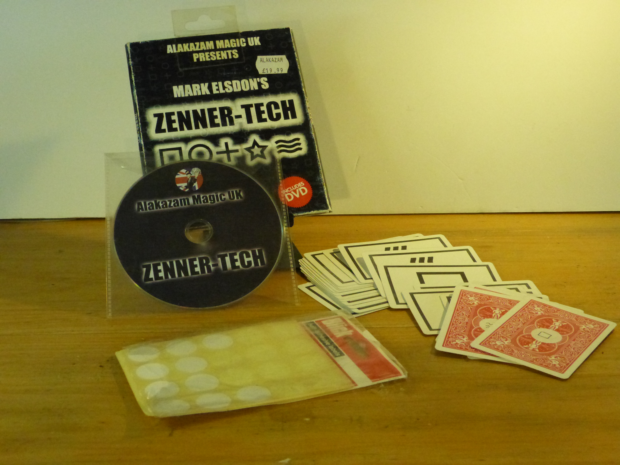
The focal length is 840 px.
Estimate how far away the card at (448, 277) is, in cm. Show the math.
Edge pixels: (383, 282), (500, 278)
Actual size ≈ 8.4 cm
Apparent size = √((500 - 383)² + (282 - 278)²) = 117 px
Depth = focal length · actual size / apparent size = 840 · 8.4 / 117 = 60.3 cm
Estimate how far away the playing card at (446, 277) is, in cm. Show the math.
Edge pixels: (382, 282), (500, 278)
Actual size ≈ 8.5 cm
Apparent size = √((500 - 382)² + (282 - 278)²) = 118 px
Depth = focal length · actual size / apparent size = 840 · 8.5 / 118 = 60.5 cm
